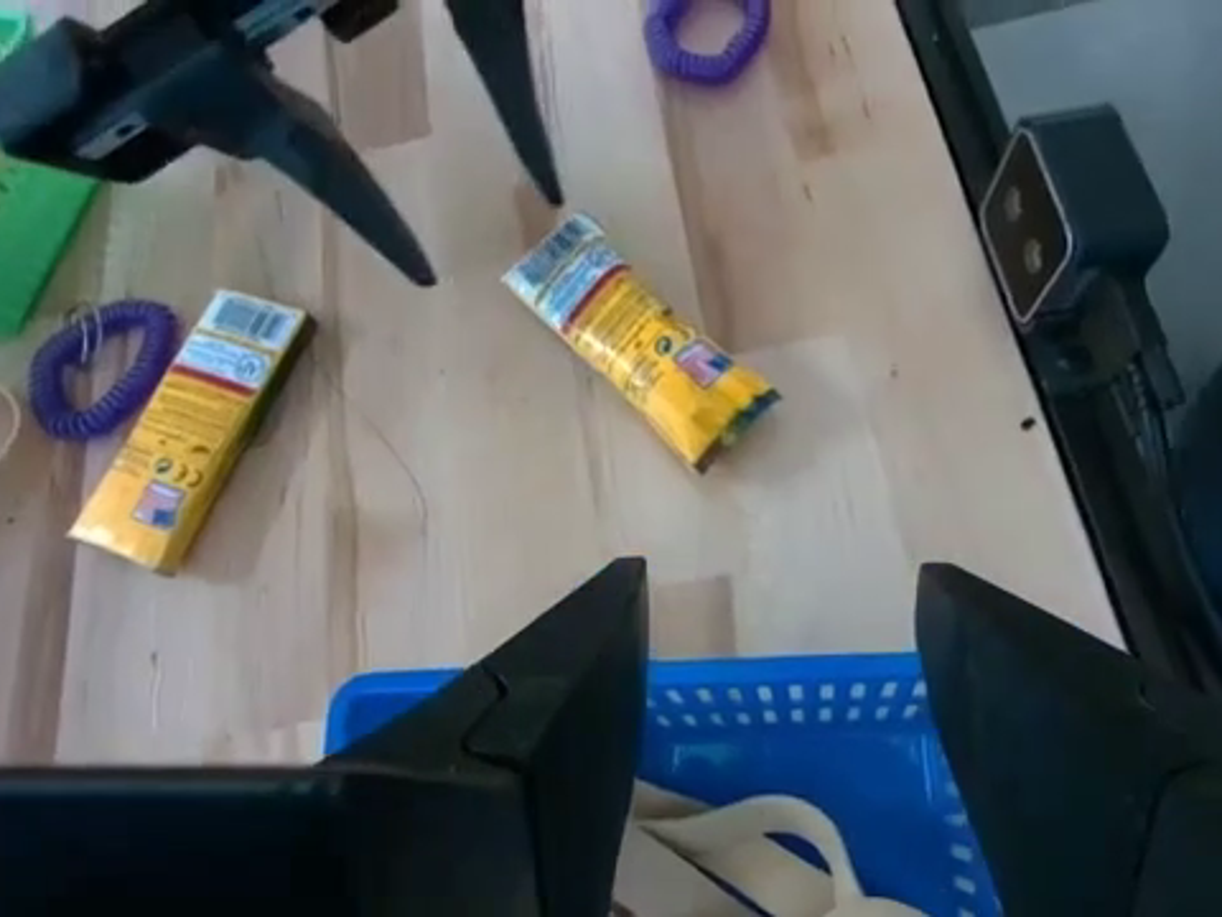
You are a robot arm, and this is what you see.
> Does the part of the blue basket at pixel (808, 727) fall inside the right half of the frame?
yes
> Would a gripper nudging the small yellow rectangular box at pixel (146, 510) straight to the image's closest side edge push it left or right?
left
